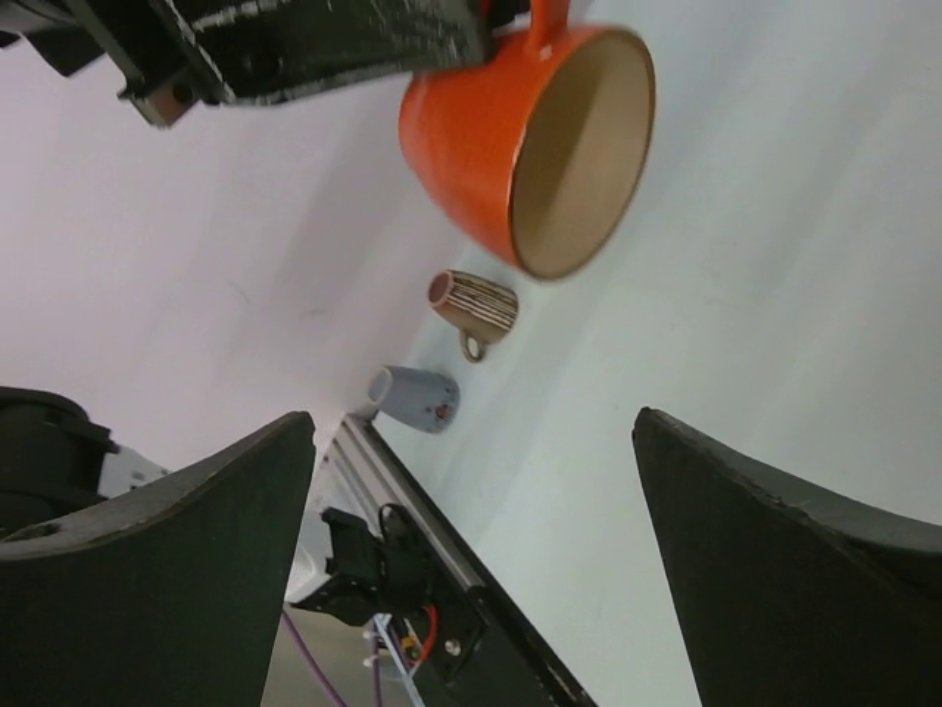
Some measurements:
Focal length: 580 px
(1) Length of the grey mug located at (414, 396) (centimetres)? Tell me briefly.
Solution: I'd put the grey mug located at (414, 396) at 10.3 centimetres.
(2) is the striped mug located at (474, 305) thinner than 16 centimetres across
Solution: Yes.
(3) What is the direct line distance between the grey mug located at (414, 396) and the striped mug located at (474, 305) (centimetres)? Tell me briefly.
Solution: Looks like 12.0 centimetres.
